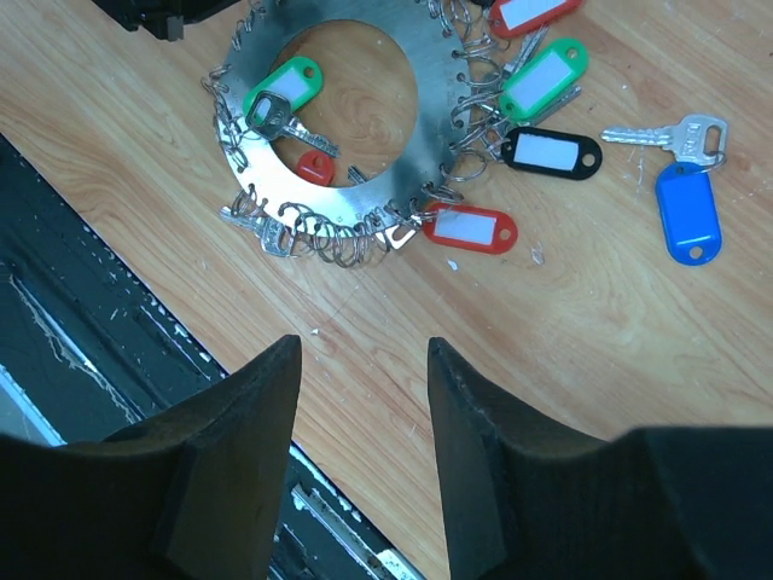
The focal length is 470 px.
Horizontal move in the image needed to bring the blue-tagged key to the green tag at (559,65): left.
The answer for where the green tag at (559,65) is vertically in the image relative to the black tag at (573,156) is up.
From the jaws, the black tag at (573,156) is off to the right as seen in the photo.
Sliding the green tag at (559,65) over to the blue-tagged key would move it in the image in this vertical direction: down.
